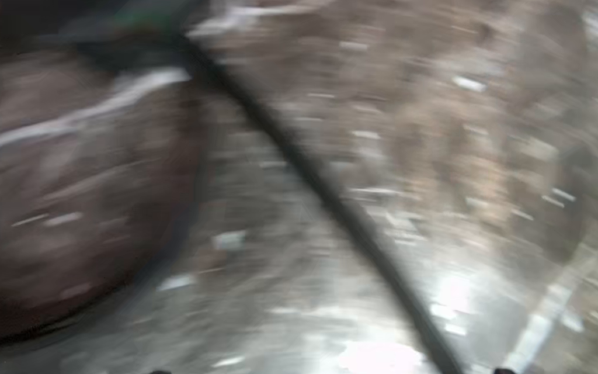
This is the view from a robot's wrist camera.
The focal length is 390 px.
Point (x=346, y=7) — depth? 20.6 centimetres or so.
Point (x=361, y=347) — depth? 19.2 centimetres or so.
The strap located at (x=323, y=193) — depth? 19.6 centimetres or so.
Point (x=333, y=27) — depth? 20.4 centimetres or so.
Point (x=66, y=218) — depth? 18.1 centimetres or so.
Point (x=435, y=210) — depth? 20.3 centimetres or so.
